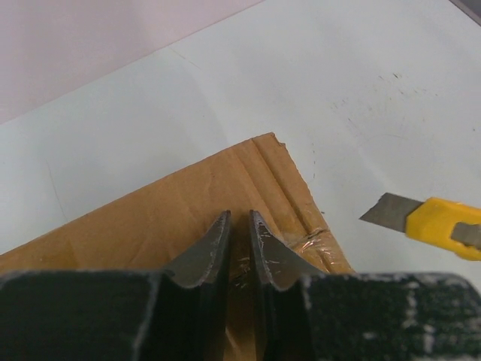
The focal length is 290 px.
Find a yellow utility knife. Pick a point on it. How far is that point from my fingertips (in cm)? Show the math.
Where the fingertips would meet: at (239, 217), depth ~ 14.9 cm
Yellow utility knife: at (446, 225), depth ~ 13.5 cm
Ahead = object depth - fingertip depth = 13.5 - 14.9 = -1.4 cm
Right of the fingertips ~ 9.7 cm
Down from the fingertips ~ 0.2 cm
Distance = sqrt(ahead**2 + right**2 + down**2) = sqrt((-1.4)**2 + 9.7**2 + 0.2**2) = 9.8 cm
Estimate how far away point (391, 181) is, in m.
0.38
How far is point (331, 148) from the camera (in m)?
0.40
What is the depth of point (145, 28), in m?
0.41
